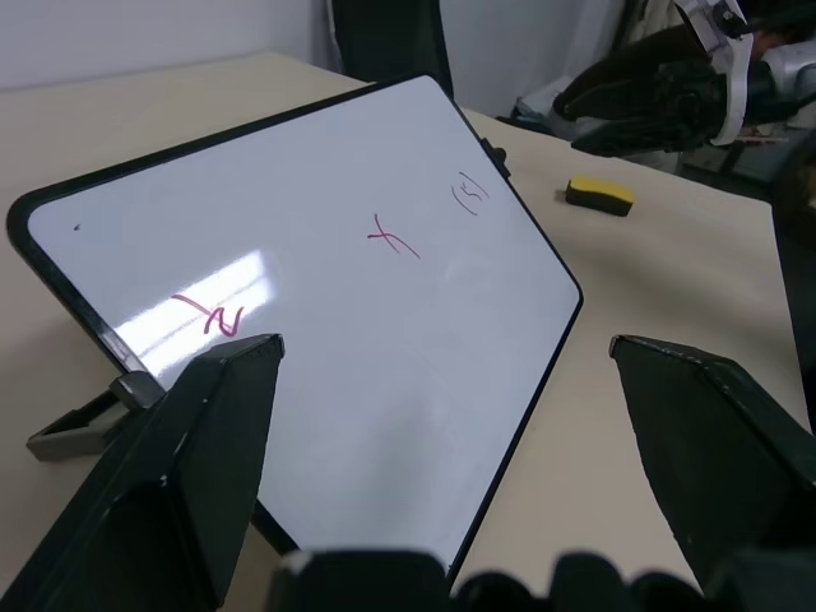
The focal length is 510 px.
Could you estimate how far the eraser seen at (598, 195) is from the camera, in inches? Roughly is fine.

It's roughly 21 inches from the lens.

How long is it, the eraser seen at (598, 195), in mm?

It's 72 millimetres long.

